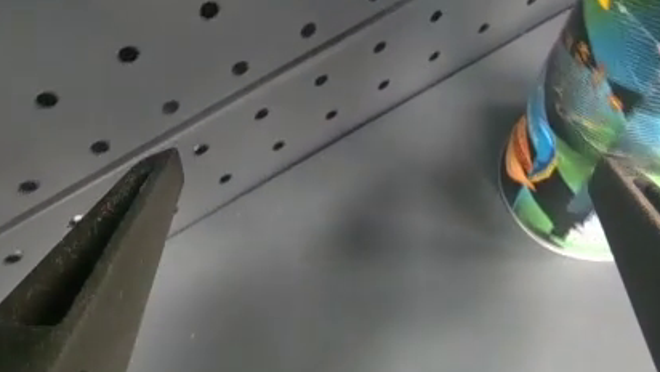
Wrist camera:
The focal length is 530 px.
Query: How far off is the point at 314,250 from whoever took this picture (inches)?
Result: 7.9
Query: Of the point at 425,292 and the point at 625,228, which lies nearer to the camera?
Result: point at 625,228
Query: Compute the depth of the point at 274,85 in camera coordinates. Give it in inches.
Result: 7.2
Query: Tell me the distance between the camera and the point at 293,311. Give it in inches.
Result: 7.6
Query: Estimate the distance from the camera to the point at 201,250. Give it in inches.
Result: 8.2
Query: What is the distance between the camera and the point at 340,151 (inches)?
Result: 8.5
